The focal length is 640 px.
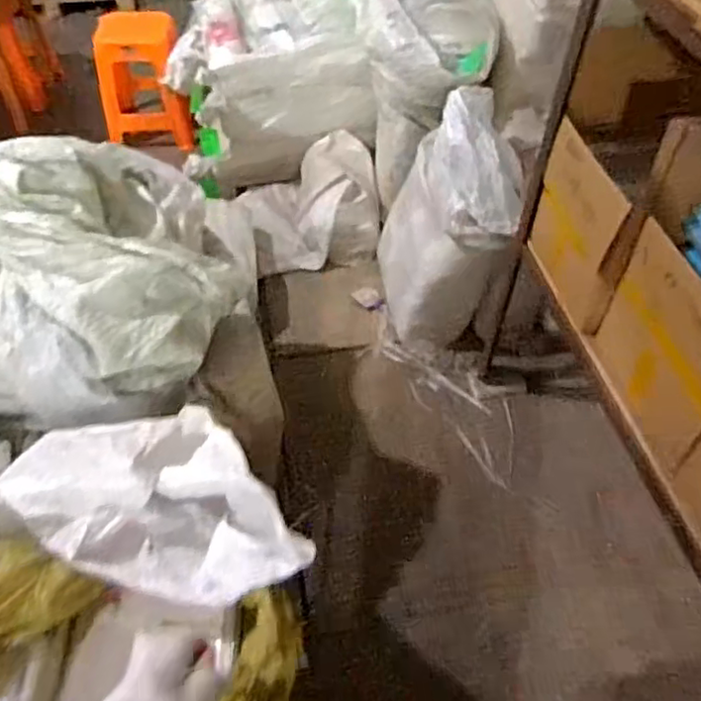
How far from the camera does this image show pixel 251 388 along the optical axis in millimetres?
1318

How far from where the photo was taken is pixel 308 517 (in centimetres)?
150.3

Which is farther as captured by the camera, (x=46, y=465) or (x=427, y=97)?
(x=427, y=97)

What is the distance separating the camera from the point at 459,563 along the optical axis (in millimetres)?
1448

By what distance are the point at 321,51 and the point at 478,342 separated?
106.1 cm

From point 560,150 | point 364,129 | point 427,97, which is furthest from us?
point 364,129

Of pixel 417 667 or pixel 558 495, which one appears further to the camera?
pixel 558 495

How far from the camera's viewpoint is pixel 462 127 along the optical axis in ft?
4.728

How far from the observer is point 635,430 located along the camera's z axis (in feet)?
3.525

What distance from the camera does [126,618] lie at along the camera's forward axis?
39.44 inches

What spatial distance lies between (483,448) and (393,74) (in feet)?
3.443

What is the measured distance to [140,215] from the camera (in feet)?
4.689

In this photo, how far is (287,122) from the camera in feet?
7.198

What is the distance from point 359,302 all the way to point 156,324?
36.32 inches

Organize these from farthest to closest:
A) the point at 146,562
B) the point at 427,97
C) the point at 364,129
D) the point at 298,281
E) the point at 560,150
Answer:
the point at 364,129 → the point at 298,281 → the point at 427,97 → the point at 560,150 → the point at 146,562

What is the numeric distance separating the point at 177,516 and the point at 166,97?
6.839 feet

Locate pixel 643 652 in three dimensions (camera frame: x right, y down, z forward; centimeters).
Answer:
(56.4, 58.3, 122.6)

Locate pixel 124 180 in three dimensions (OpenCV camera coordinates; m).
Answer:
(-0.496, -0.372, 1.394)

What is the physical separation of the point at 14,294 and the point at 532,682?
126.5 cm

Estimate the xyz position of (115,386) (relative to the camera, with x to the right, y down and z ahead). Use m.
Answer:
(-0.423, 0.065, 1.145)

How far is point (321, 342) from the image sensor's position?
2.012 m

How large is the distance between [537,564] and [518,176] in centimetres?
94.7

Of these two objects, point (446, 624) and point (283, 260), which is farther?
point (283, 260)
